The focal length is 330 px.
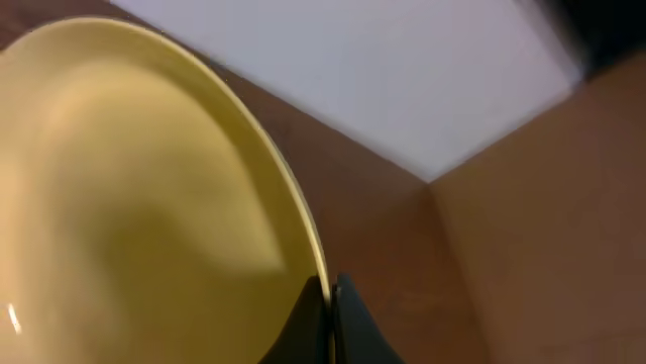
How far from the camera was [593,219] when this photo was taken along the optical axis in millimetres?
518

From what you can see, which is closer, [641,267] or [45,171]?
[45,171]

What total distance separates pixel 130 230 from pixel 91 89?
0.194ft

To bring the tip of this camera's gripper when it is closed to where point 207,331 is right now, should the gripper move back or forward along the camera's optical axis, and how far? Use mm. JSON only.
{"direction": "forward", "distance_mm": 28}

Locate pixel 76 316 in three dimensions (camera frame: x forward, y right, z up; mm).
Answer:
(140, -106, -59)

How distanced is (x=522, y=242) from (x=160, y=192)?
648mm

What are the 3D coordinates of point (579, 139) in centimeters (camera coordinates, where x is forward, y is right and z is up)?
(56.4, 45.2, 7.2)

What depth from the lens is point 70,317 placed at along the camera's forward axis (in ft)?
0.46

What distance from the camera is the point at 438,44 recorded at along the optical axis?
53.3 centimetres

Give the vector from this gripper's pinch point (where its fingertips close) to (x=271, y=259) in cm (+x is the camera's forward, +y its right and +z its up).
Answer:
(2.0, -1.7, 0.7)

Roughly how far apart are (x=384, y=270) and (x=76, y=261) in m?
0.40

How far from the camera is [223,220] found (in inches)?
4.83

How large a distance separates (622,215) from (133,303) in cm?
64.1

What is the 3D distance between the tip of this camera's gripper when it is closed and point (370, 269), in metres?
0.38

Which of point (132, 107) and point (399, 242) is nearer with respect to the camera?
point (132, 107)

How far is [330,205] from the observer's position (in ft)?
1.57

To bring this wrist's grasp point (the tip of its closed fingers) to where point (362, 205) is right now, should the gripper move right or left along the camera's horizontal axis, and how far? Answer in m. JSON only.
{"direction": "right", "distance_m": 0.069}

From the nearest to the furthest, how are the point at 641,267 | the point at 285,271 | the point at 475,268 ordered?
1. the point at 285,271
2. the point at 641,267
3. the point at 475,268

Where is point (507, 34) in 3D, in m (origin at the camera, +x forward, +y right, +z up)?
(0.536, 0.309, 0.240)

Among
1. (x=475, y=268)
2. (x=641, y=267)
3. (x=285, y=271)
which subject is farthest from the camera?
(x=475, y=268)

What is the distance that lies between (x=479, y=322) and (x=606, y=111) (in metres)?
0.41

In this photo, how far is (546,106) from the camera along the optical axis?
627mm

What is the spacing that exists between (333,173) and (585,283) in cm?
42.9

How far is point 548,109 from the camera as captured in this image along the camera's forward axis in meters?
0.62

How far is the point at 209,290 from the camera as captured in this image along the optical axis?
0.408 ft

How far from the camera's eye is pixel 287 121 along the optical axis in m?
0.53

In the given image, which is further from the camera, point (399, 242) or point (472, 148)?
point (472, 148)
